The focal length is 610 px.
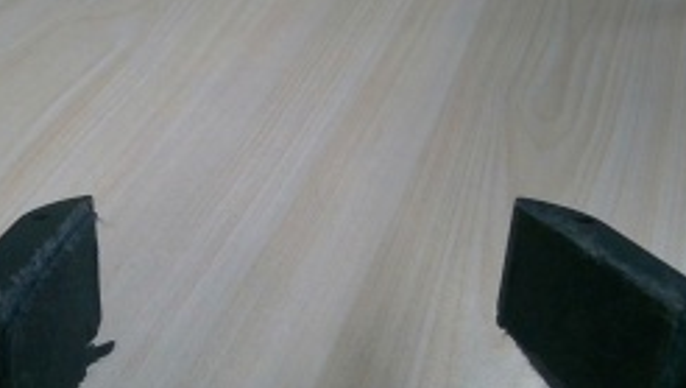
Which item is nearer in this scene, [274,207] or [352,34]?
[274,207]

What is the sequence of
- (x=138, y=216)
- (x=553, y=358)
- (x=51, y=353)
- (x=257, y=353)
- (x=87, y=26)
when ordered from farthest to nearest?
(x=87, y=26) > (x=138, y=216) > (x=257, y=353) > (x=553, y=358) > (x=51, y=353)

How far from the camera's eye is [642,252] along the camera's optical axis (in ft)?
0.289

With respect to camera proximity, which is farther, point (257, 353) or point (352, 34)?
point (352, 34)

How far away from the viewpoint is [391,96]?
22.7cm

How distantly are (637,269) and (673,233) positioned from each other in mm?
135

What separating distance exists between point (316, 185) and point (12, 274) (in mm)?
131

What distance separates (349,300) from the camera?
170 millimetres

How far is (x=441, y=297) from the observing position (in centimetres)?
17.5

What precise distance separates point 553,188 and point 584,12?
109 mm

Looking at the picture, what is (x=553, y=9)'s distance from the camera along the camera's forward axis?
0.907ft

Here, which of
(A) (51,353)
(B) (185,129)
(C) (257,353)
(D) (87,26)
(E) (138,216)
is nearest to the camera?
(A) (51,353)

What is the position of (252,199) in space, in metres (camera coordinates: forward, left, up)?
(0.188, 0.029, -0.002)

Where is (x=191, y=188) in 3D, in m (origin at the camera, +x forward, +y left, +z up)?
(0.187, 0.048, 0.002)

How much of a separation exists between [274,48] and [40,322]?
0.597 ft

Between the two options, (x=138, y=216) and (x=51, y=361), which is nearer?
(x=51, y=361)

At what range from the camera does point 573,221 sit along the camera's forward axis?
9.7 centimetres

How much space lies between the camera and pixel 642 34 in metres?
0.271

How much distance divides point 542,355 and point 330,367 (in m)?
0.070

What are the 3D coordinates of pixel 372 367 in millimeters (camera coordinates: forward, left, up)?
(158, -7, -45)

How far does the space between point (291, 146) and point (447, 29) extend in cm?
9.5

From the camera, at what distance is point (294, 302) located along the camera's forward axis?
167 millimetres

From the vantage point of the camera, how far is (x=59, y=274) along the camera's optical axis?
77 millimetres
